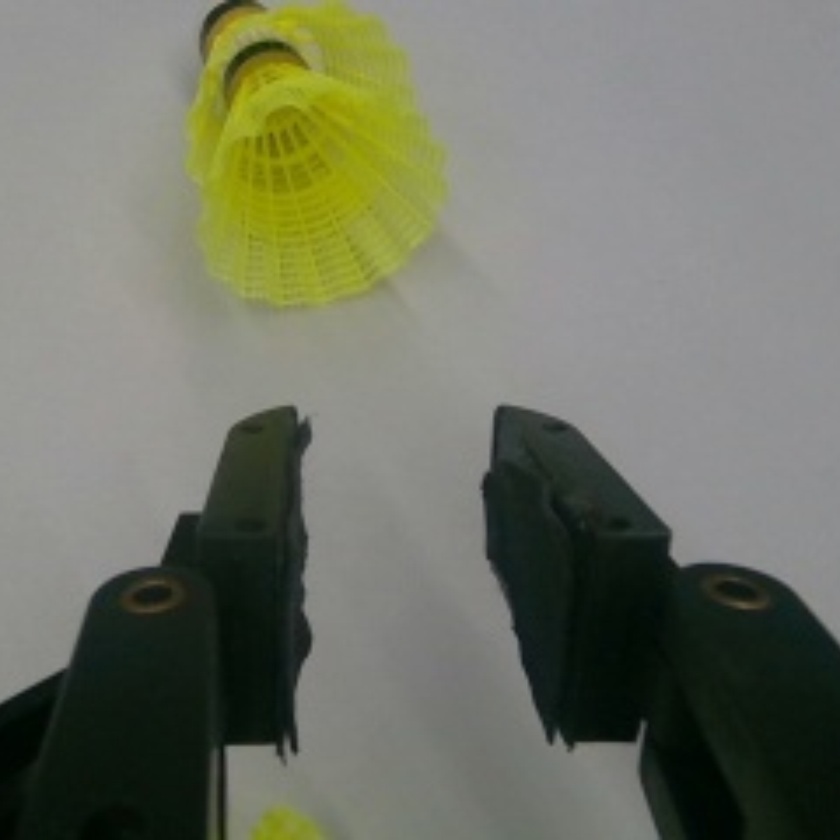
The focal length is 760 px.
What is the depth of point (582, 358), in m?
0.22
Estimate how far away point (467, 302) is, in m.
0.22
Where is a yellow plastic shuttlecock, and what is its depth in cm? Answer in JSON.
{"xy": [313, 148], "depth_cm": 22.4}
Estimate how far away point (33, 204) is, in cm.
22.7
